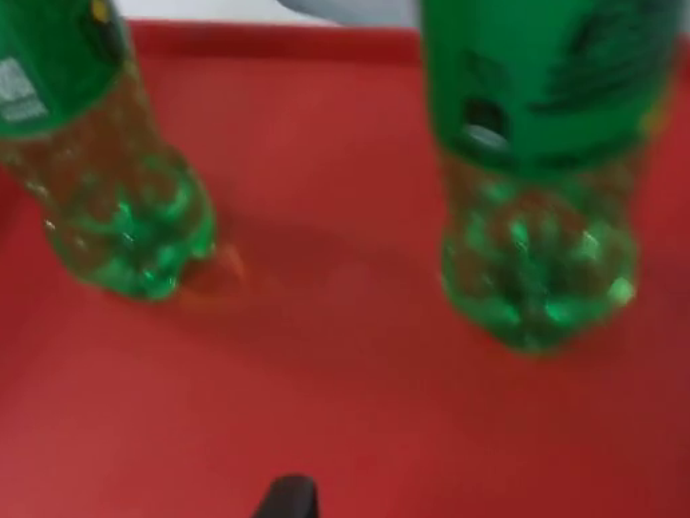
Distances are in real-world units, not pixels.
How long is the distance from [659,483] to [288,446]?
0.395 ft

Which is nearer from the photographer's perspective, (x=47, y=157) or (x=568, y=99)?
(x=568, y=99)

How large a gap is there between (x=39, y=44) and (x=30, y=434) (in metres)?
0.14

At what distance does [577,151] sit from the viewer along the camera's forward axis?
20.4 centimetres

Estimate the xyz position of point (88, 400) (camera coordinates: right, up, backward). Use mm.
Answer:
(-95, -53, -303)

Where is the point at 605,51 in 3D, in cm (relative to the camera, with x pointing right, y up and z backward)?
(5.6, 4.5, -18.0)

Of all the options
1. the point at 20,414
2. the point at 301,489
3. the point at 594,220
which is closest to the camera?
the point at 301,489

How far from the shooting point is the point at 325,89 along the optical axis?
0.39m

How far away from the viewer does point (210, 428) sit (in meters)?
0.29

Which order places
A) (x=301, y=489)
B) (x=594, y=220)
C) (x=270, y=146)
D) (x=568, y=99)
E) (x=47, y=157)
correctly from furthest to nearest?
(x=270, y=146), (x=47, y=157), (x=594, y=220), (x=568, y=99), (x=301, y=489)

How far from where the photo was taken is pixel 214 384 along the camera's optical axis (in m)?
0.30

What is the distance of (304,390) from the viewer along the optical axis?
0.29 meters

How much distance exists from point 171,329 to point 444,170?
13.6 cm

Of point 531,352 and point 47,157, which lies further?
point 531,352

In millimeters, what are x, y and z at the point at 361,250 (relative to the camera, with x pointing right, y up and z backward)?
(7, 3, -325)

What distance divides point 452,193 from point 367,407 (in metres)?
0.09

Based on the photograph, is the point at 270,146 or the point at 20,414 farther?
the point at 270,146

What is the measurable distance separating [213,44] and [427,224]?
6.16 inches

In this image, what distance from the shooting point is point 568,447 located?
0.854 ft

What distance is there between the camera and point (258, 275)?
1.072ft

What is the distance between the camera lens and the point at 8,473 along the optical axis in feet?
0.95

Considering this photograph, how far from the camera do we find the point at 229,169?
36.7 cm

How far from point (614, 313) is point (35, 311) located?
225mm
